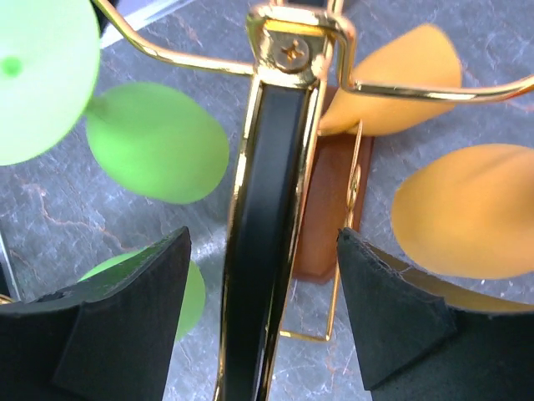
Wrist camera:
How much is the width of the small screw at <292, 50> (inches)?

0.4 inches

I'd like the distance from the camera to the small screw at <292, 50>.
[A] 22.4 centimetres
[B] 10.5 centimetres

B

